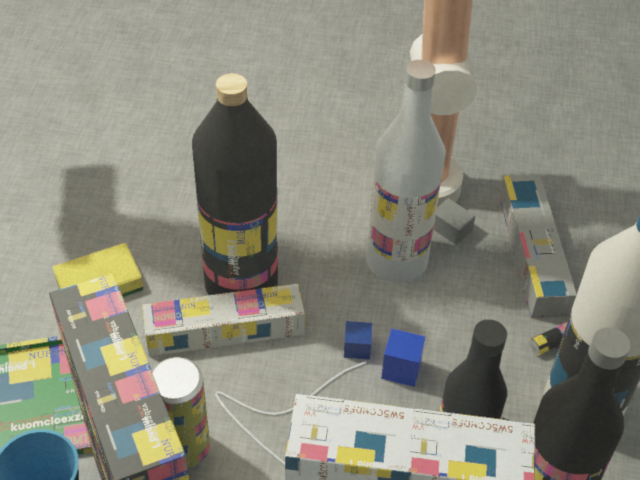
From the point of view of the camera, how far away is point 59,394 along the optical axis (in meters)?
1.163

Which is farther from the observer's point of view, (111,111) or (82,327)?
(111,111)

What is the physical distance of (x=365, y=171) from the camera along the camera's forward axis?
1.401 meters

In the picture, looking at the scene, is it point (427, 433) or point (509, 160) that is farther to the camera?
point (509, 160)

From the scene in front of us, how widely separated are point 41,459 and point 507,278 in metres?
0.581

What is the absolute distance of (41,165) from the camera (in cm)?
139.3

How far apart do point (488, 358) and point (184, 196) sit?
0.546 m

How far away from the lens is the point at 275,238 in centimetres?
119.6

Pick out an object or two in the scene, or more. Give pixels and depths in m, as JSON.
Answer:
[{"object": "can", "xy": [185, 405], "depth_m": 1.019}]

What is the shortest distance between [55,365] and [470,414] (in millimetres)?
476

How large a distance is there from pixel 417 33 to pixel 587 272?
0.687m

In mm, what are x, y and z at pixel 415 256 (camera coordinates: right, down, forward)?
(112, 19, 1249)

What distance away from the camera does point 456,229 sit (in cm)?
130.2

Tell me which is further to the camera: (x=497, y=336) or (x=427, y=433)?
(x=497, y=336)

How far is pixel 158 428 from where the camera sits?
81.0cm

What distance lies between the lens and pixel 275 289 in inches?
47.88

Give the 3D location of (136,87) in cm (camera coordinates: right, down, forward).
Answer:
(-25.9, -21.5, 149.7)

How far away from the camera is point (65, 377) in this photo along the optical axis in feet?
3.863
